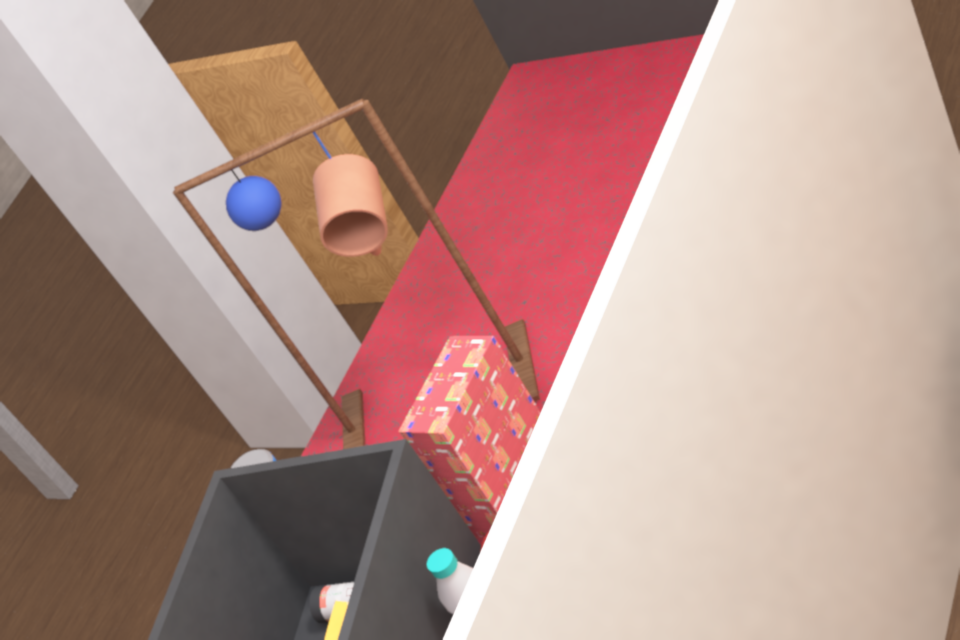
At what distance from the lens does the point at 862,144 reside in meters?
2.078

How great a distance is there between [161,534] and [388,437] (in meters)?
1.370

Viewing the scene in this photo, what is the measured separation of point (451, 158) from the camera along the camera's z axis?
3855mm

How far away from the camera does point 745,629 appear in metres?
1.694

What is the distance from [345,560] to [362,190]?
45.0 cm

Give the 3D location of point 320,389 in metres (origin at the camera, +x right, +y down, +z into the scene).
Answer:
(-0.211, 0.092, 2.044)

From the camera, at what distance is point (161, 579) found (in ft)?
10.445

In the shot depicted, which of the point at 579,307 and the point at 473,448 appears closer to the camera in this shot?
the point at 473,448

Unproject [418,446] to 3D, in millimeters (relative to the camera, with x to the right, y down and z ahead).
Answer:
(-70, 144, 1757)

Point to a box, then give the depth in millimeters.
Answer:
(472, 427), 1761 millimeters

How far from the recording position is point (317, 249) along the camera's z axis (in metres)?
3.478

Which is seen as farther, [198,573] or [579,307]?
[579,307]

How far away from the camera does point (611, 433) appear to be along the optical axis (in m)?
1.457

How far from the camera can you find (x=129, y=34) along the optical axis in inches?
111.39

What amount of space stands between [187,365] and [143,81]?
639 mm

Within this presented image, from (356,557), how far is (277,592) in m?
0.104

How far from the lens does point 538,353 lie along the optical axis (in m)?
2.062
